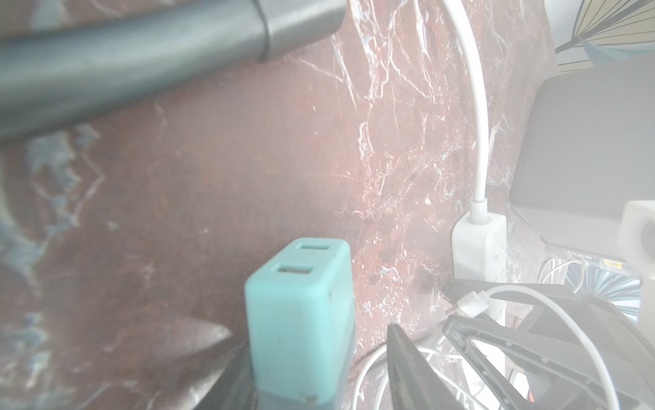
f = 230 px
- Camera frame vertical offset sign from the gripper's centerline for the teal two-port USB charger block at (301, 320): Up.
